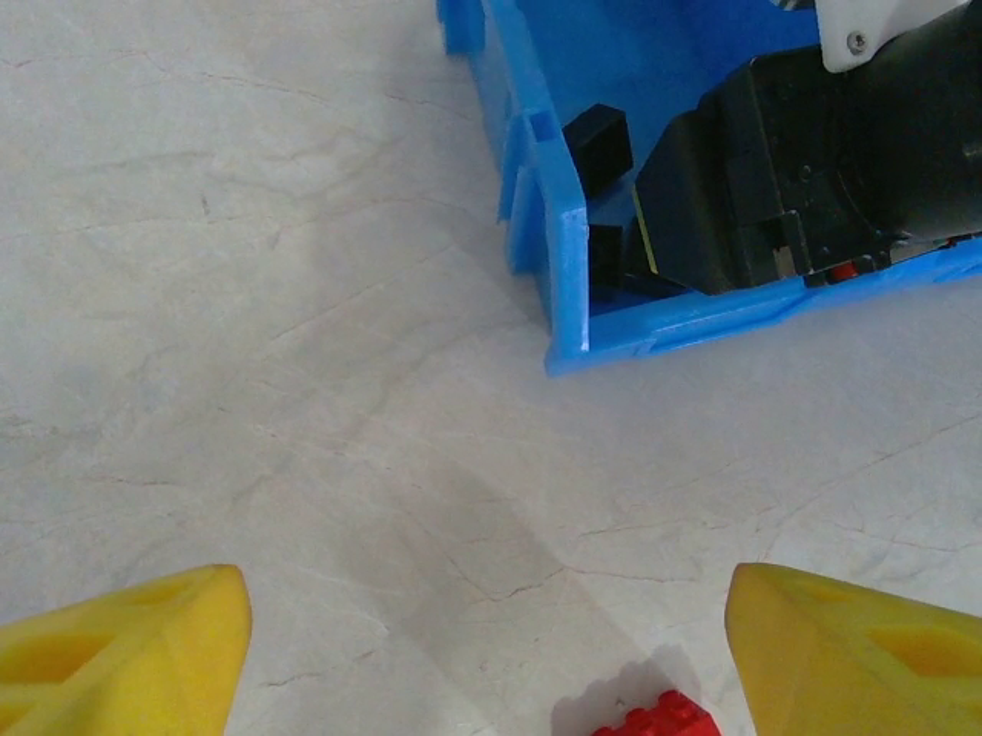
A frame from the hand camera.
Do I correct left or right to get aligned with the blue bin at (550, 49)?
I'm going with right.

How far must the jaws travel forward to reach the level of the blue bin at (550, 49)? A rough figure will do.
That'd be 31 cm.

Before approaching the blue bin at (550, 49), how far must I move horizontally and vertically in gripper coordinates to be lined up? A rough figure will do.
You'd move 4 cm right and 9 cm up.

